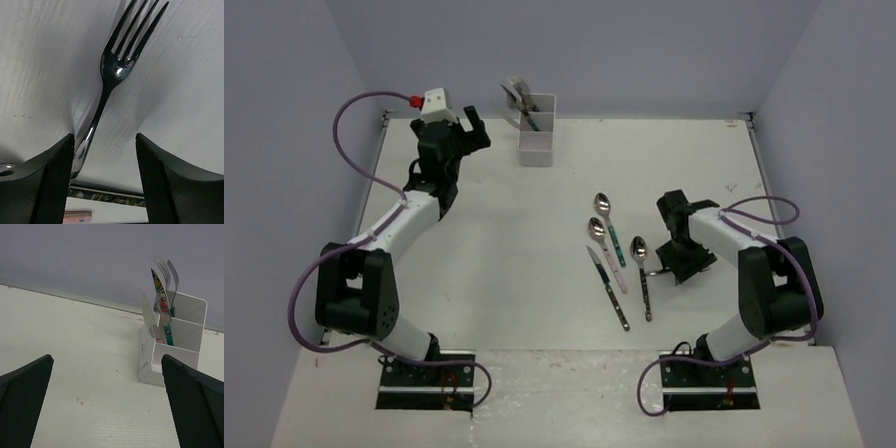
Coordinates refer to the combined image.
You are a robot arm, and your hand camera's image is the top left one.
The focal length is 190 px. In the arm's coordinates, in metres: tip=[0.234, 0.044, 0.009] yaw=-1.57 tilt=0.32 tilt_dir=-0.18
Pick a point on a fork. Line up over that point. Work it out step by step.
Fork: at (118, 65)
Spot straight below the gripper: (105, 130)
Gap right in the picture ~ 0.008 m
Gap up in the picture ~ 0.055 m
Picture right, in the arm's axes = (cos(yaw), sin(yaw)) = (cos(-1.57), sin(-1.57)) = (0.001, -1.000)
Picture up, in the arm's axes = (-sin(yaw), cos(yaw)) = (1.000, 0.001)
Move = gap right * picture right + gap up * picture up = 0.008 * (0.001, -1.000) + 0.055 * (1.000, 0.001) = (0.055, -0.008) m
Target = tip + move = (0.234, 0.044) + (0.055, -0.008) = (0.289, 0.036) m
Distance to move = sqrt(0.055**2 + (-0.008)**2) = 0.056 m
Lined up already (within 0.02 m)? 0.056 >= 0.02, so no
